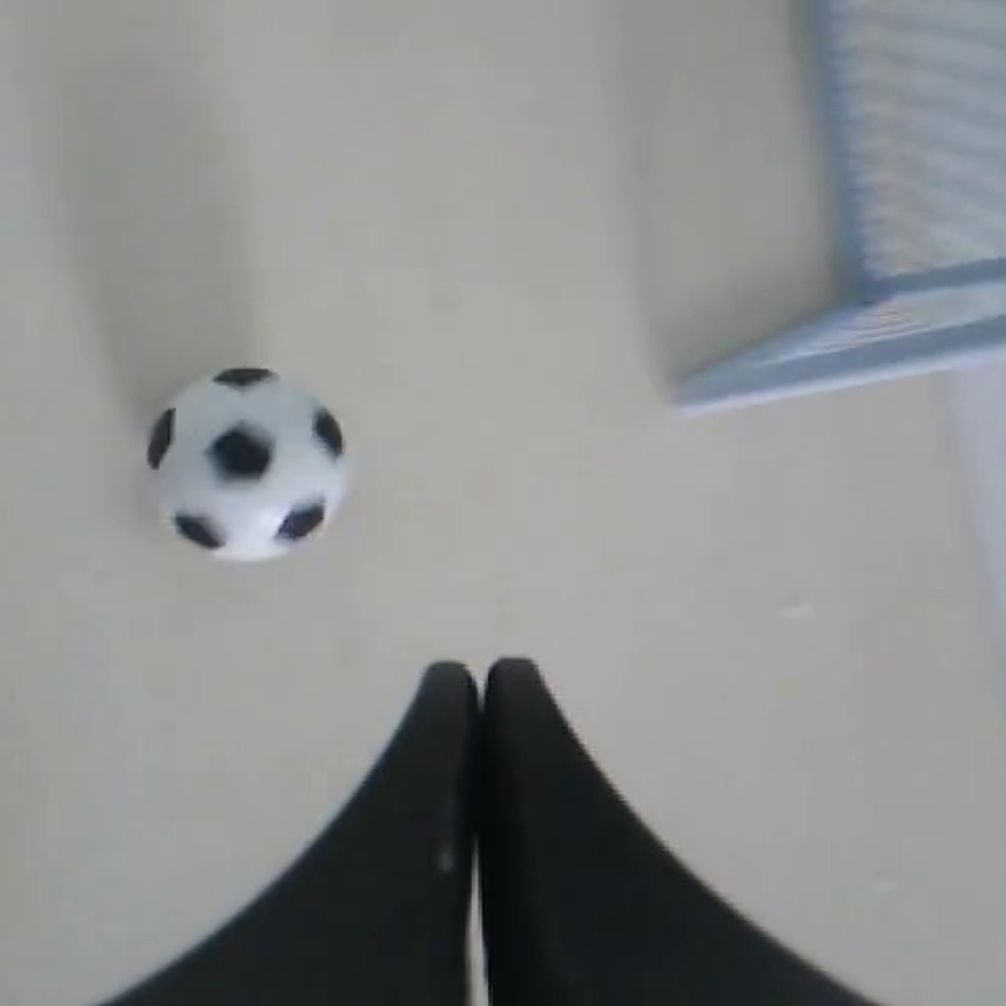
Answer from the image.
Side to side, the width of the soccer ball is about 4 cm.
